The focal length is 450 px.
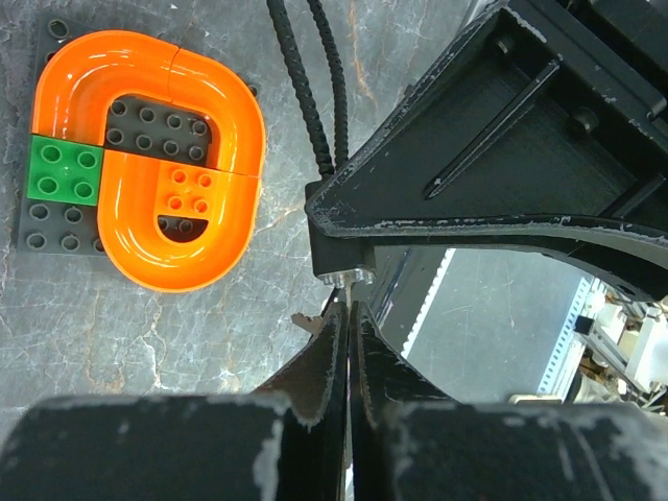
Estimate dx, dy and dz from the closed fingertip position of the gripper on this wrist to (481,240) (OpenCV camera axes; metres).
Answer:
(0.048, -0.023, 0.010)

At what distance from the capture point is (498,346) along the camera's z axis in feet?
1.943

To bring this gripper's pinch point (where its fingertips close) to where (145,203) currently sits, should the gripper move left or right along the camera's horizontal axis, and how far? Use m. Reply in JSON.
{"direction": "left", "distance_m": 0.114}

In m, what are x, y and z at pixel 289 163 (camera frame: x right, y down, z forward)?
(-0.034, -0.067, 0.350)

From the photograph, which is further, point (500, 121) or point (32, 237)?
point (32, 237)

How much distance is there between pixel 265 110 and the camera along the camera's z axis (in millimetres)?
330

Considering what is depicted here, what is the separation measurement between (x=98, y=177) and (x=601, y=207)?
238mm

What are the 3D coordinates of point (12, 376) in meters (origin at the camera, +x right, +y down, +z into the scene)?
(-0.185, 0.072, 0.266)

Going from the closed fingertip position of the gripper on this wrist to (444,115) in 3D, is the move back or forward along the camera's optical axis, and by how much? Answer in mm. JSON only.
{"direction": "back", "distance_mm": 19}

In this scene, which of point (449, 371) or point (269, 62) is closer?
point (269, 62)

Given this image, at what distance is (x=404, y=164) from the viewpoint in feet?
0.436

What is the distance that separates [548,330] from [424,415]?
727 mm

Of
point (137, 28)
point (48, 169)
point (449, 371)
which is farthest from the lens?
point (449, 371)

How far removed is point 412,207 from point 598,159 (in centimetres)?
5.2

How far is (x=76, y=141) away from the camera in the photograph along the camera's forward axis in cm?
24.1

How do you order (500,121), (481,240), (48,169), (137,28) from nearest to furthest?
(500,121) → (481,240) → (48,169) → (137,28)

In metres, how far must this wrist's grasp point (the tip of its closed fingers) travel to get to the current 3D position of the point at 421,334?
0.356

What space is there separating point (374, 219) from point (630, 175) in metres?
0.071

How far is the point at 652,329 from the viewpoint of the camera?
87.0 centimetres

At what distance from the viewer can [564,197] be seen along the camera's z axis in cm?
12.2

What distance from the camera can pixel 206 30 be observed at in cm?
29.4

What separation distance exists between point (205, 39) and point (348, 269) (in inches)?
8.93

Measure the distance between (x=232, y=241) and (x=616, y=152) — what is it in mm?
238

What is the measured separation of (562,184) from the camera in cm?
12.2

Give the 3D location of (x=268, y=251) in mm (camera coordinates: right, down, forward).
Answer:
(-50, 0, 354)

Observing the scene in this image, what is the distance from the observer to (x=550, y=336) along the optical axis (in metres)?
0.686
